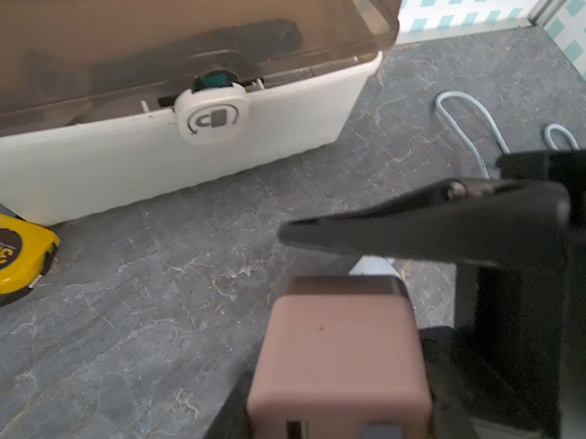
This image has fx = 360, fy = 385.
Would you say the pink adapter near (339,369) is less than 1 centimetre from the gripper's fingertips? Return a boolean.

False

